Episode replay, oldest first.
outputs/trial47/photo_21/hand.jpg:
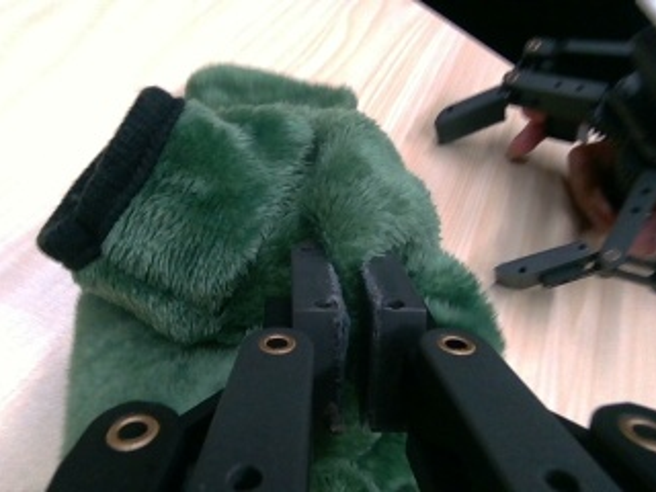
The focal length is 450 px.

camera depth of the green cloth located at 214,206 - 10.4 centimetres.
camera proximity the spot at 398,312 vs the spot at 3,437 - The spot at 398,312.
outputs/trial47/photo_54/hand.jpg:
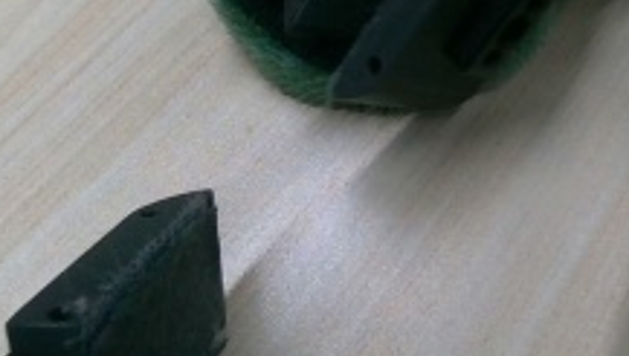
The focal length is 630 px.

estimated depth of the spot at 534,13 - 9.0 centimetres.
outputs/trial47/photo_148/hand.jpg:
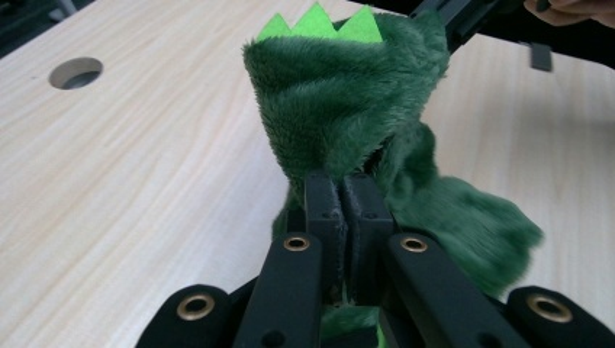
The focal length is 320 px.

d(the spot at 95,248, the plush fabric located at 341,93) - 20.4 centimetres.
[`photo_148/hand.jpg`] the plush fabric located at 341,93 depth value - 11.6 centimetres.
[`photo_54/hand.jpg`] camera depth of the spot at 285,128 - 12.4 centimetres.
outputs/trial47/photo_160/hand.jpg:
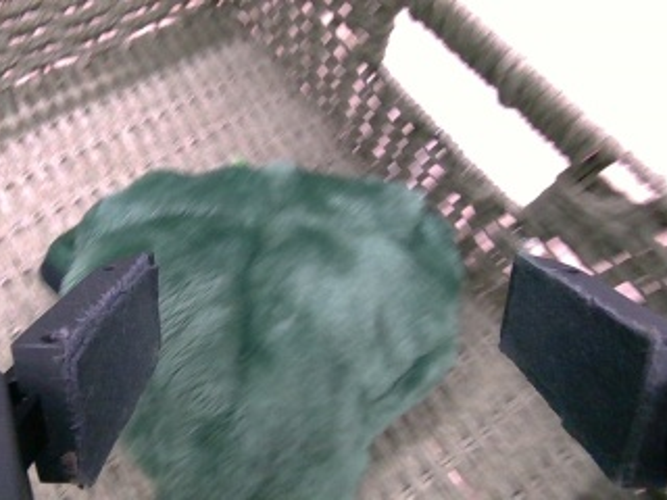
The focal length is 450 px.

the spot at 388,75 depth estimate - 19.2 centimetres.
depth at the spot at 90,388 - 6.5 centimetres.
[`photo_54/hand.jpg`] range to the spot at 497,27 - 9.0 centimetres.
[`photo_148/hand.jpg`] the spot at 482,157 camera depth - 26.7 centimetres.
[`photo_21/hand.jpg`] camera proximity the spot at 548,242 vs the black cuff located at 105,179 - The black cuff located at 105,179.
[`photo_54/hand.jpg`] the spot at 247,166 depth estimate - 12.1 centimetres.
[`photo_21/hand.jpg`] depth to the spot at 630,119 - 21.3 centimetres.
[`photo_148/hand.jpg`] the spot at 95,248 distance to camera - 21.5 centimetres.
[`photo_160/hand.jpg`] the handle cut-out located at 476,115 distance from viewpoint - 27.9 centimetres.
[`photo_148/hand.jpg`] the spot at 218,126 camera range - 27.8 centimetres.
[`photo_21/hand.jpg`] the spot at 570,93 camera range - 23.3 centimetres.
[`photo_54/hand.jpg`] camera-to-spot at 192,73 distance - 13.3 centimetres.
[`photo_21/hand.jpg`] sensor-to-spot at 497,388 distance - 6.3 centimetres.
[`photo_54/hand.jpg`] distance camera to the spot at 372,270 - 10.7 centimetres.
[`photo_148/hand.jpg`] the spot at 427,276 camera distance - 6.0 centimetres.
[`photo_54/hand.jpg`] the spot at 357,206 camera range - 11.3 centimetres.
